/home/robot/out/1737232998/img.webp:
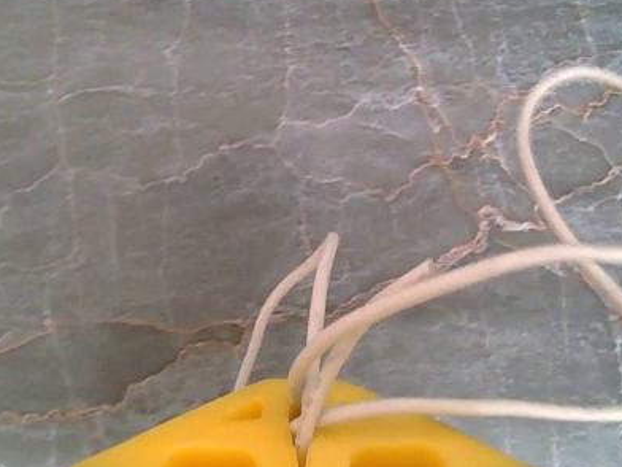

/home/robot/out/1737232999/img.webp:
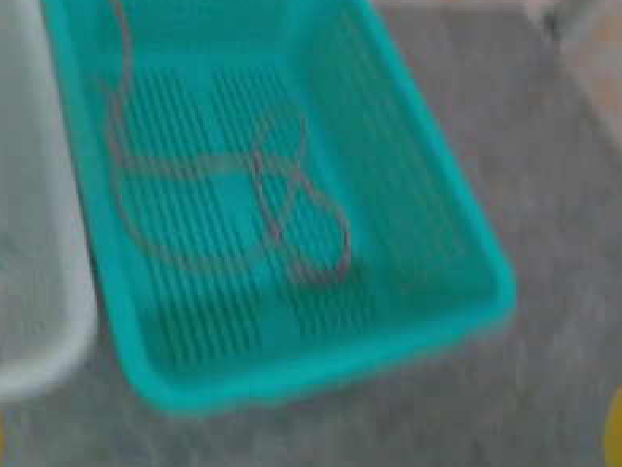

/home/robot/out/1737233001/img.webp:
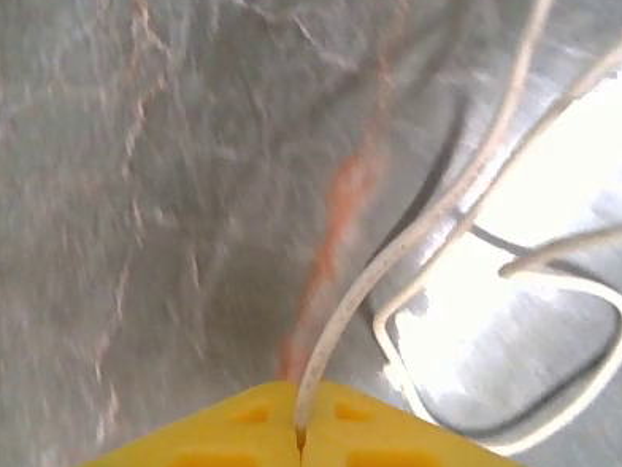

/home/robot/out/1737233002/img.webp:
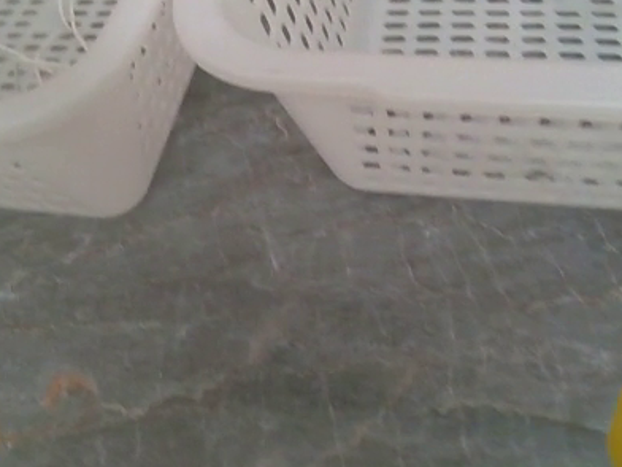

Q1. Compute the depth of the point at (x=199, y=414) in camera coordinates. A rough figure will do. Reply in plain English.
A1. The range from the camera to the point at (x=199, y=414) is 9 in.

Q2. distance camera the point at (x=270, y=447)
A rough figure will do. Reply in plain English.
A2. Relative to the camera, the point at (x=270, y=447) sits at a depth of 8 in.

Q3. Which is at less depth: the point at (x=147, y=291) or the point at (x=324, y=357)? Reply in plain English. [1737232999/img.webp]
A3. Between the point at (x=147, y=291) and the point at (x=324, y=357), the one closer to the camera is the point at (x=324, y=357).

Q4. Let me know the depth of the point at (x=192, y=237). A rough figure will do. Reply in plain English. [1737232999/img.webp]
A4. The point at (x=192, y=237) has a depth from the camera of 19 in.

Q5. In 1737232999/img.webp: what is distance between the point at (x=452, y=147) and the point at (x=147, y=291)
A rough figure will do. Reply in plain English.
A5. The distance separating the point at (x=452, y=147) and the point at (x=147, y=291) is roughly 14 in.

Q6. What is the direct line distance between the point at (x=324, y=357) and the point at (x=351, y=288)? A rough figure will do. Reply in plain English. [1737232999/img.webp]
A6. The distance from the point at (x=324, y=357) to the point at (x=351, y=288) is 6 in.

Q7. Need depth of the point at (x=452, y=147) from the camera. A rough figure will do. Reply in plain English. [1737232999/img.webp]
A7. The point at (x=452, y=147) is at a depth of 25 in.

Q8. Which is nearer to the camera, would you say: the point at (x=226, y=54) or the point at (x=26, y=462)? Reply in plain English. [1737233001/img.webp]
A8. Depth-wise, of the point at (x=226, y=54) and the point at (x=26, y=462), the nearer is the point at (x=226, y=54).

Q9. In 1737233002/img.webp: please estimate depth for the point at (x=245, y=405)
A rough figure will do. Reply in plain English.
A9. Looking through the camera, the point at (x=245, y=405) is about 9 in away.

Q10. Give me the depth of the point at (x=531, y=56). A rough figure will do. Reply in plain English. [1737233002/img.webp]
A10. The depth of the point at (x=531, y=56) is 11 in.

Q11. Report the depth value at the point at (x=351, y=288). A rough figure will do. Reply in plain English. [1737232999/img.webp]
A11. The distance between the lens and the point at (x=351, y=288) is 20 in.

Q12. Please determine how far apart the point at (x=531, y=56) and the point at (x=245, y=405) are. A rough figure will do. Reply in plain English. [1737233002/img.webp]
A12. From the point at (x=531, y=56) to the point at (x=245, y=405) it is 8 in.

